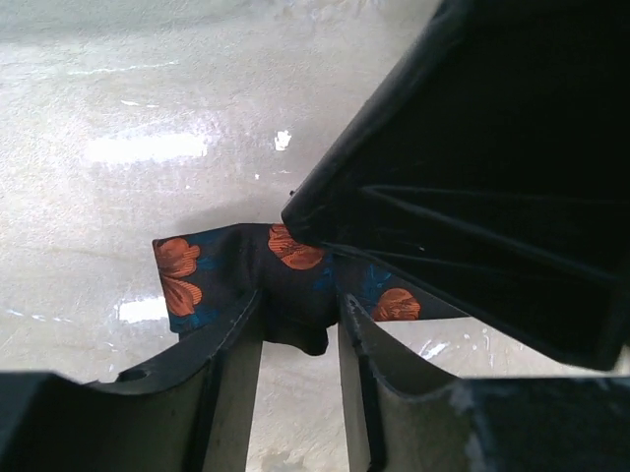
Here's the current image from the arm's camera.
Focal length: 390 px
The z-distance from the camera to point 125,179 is 6.7 in.
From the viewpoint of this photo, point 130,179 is 6.7 in away.
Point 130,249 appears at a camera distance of 6.8 in.
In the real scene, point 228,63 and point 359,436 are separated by 6.2 in, point to point.
